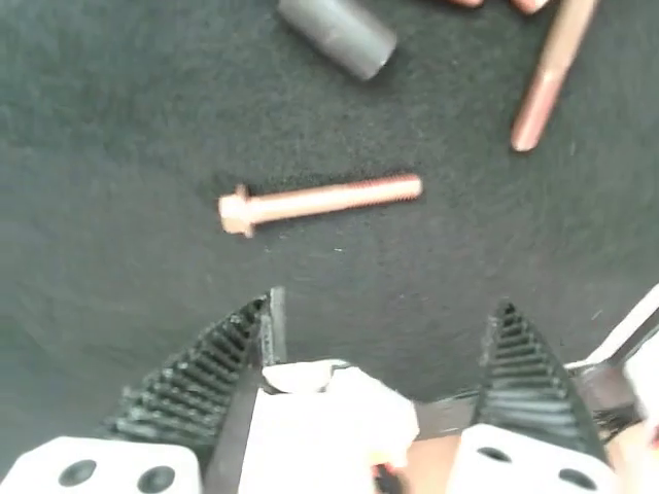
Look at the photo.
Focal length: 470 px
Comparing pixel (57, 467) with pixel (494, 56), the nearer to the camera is pixel (57, 467).
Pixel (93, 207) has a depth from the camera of 180 millimetres.
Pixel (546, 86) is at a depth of 146 millimetres.
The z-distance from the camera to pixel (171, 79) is 151 millimetres.
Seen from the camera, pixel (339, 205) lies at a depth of 175 millimetres.
